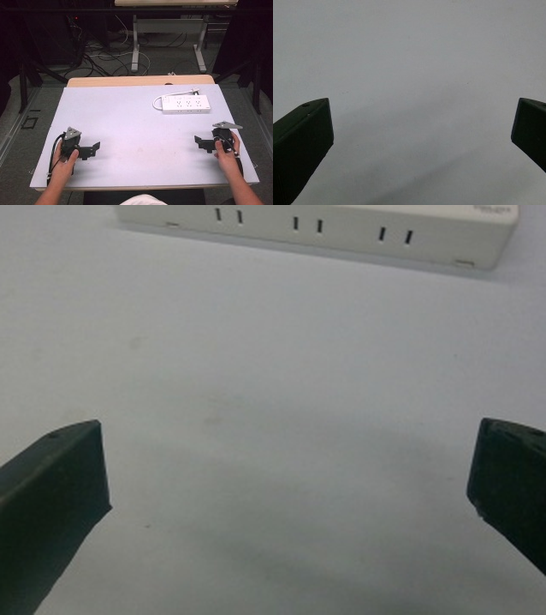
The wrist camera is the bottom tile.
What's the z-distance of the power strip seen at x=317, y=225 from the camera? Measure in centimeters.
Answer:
19.0 cm.
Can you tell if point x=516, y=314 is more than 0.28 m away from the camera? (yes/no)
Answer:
No
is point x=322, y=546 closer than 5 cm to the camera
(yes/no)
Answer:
No
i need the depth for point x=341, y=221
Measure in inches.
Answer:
Estimated at 7.3 in.
